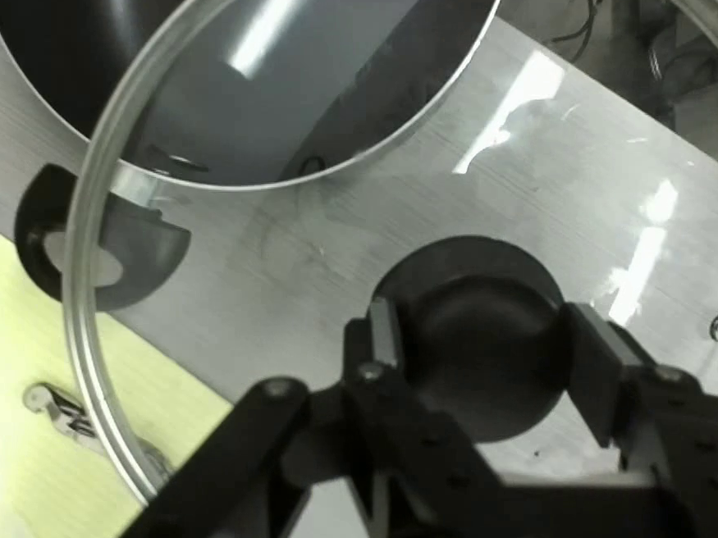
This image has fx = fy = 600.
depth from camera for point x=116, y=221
Roughly 210 mm
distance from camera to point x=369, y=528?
Roughly 118 mm
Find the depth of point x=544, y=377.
Roughly 151 mm
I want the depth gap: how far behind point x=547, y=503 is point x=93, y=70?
Roughly 285 mm
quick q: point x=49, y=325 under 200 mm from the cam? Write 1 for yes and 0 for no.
0
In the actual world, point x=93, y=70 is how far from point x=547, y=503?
Roughly 380 mm
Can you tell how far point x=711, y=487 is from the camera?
Roughly 87 mm
